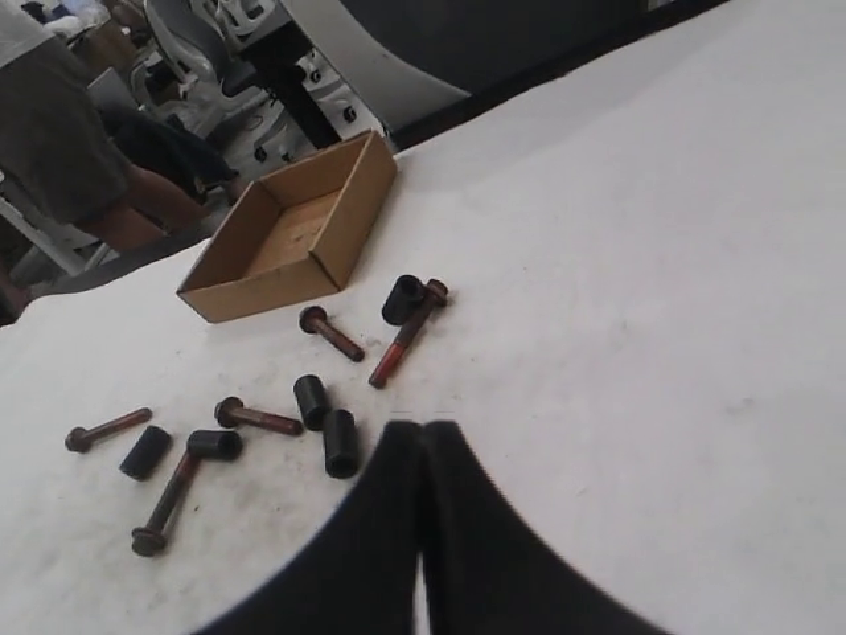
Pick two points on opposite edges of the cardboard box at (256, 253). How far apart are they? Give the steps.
Physical size ~ 18.6 cm
Edge pixels: (179, 289), (386, 195)
Size in pixels = sqrt((386 - 179)**2 + (289 - 195)**2) = 227 px
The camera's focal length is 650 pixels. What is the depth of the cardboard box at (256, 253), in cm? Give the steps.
Depth = focal length * physical size / size in pixels = 650 * 18.6 / 227 = 53.3 cm
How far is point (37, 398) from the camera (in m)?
0.623
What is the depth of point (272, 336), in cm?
47.8
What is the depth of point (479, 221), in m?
0.440
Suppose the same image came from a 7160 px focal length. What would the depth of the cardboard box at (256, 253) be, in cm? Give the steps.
Depth = focal length * physical size / size in pixels = 7160 * 18.6 / 227 = 586.7 cm
